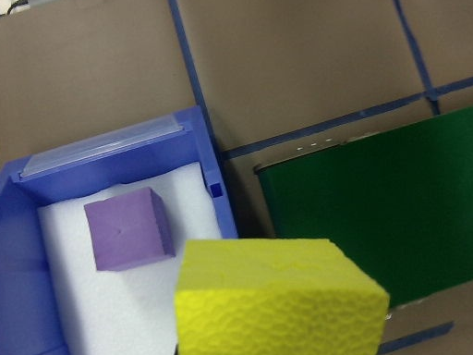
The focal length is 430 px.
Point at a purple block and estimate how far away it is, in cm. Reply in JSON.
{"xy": [130, 231], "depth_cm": 36.4}
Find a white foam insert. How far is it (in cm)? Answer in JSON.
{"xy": [117, 314], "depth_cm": 41.5}
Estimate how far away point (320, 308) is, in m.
0.117
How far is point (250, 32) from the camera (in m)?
0.481
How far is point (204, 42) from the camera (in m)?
0.482
